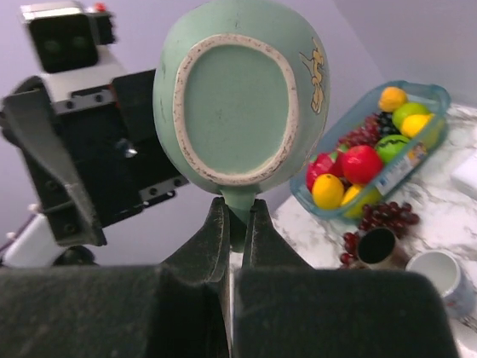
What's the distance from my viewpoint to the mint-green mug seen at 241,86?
112 millimetres

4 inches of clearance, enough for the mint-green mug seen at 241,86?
yes

